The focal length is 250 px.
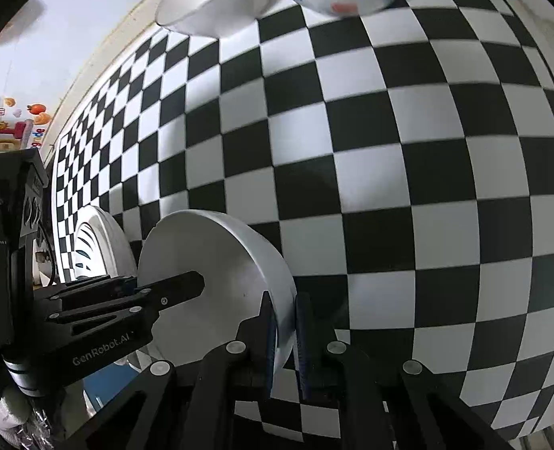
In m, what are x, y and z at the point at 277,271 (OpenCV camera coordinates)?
(0.000, 0.022, 0.119)

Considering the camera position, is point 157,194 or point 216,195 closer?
point 216,195

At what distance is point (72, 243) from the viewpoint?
39.7 cm

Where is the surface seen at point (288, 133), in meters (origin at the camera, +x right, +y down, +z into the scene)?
(0.007, -0.061, 0.157)

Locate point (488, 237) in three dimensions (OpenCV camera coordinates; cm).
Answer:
(11.9, 0.6, 10.3)

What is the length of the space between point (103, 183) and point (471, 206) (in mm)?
409

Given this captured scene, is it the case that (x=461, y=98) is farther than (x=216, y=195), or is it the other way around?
(x=216, y=195)

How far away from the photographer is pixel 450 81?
0.341ft

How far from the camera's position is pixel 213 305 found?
0.16 metres

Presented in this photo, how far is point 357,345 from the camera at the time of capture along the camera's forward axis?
144mm

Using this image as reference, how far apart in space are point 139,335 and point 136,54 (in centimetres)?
36.8

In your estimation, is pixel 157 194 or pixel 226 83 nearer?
pixel 226 83

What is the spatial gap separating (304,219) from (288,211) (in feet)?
0.04

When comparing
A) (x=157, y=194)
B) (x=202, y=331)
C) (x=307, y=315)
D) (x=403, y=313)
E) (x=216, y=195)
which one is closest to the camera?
(x=307, y=315)

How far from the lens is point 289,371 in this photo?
0.553ft

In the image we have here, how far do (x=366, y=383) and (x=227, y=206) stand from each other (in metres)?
0.15

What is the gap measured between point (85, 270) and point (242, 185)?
29.2 centimetres

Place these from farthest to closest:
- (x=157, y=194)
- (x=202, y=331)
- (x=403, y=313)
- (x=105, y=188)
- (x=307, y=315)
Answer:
(x=105, y=188) > (x=157, y=194) > (x=202, y=331) > (x=403, y=313) > (x=307, y=315)

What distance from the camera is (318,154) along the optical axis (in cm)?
14.9

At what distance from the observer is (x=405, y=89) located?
119 millimetres

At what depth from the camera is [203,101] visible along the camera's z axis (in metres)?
0.19

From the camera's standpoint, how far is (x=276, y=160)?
0.16 metres

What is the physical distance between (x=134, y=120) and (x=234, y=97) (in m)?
0.16
